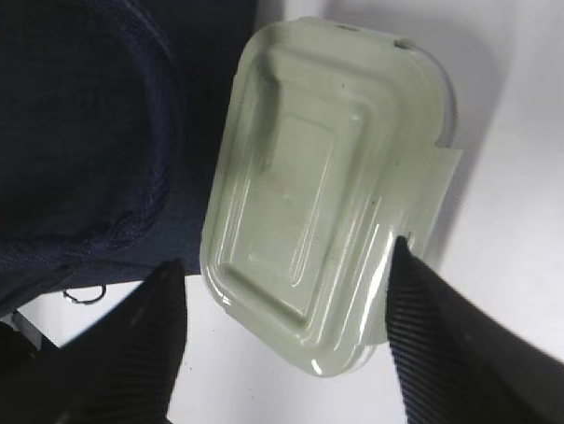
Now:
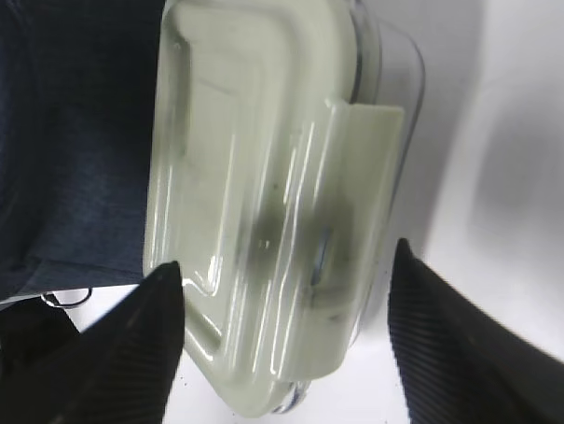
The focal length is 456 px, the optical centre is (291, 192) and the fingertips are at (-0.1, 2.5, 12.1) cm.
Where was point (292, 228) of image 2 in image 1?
[388, 234]
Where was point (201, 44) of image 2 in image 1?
[296, 86]
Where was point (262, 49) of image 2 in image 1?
[369, 102]
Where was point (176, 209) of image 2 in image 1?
[252, 215]
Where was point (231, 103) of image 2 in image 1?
[327, 136]
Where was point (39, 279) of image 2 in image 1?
[75, 277]
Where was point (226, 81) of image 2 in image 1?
[323, 119]
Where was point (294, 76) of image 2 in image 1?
[399, 126]
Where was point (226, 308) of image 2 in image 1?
[311, 295]
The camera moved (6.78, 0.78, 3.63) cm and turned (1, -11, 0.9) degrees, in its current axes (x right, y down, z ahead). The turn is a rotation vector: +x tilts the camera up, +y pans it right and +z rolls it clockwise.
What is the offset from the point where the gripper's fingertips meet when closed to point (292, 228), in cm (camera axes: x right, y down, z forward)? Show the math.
Match in image 1: (388, 234)
Lens distortion: small
With the camera's turn undone = (388, 234) rotated by (-1, 11, -0.9) degrees = (486, 243)
Shift in x = 486 - 292 = 194 px
Pixels from centre = 486 - 291 = 195 px
Depth = (focal length * move right - pixels from centre * move ahead) / shift = (456 * 6.78 - 195 * 3.63) / 194 = (3091.68 - 707.85) / 194 = 2383.83 / 194 = 12.3 cm
Right of the camera = (x - centre x) * depth / focal length = (292 - 291) * 12.3 / 456 = 0.0 cm
Down from the camera = (y - centre y) * depth / focal length = (228 - 192) * 12.3 / 456 = 1.0 cm
Offset = (right, down, depth) - fingertips = (0.0, 1.0, 12.3) - (-0.1, 2.5, 12.1) = (0.1, -1.5, 0.2) cm
If I closed now, would that point be between the fingertips? maybe
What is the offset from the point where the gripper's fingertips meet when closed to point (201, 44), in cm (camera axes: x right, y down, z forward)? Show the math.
Match in image 1: (296, 86)
Lens distortion: small
With the camera's turn undone = (296, 86) rotated by (-1, 11, -0.9) degrees = (383, 92)
Shift in x = 383 - 201 = 182 px
Pixels from centre = 383 - 291 = 92 px
Depth = (focal length * move right - pixels from centre * move ahead) / shift = (456 * 6.78 - 92 * 3.63) / 182 = (3091.68 - 333.96) / 182 = 2757.72 / 182 = 15.2 cm
Right of the camera = (x - centre x) * depth / focal length = (201 - 291) * 15.2 / 456 = -3.0 cm
Down from the camera = (y - centre y) * depth / focal length = (44 - 192) * 15.2 / 456 = -4.9 cm
Offset = (right, down, depth) - fingertips = (-3.0, -4.9, 15.2) - (-0.1, 2.5, 12.1) = (-2.9, -7.4, 3.1) cm
If I closed now, would that point be between the fingertips? no
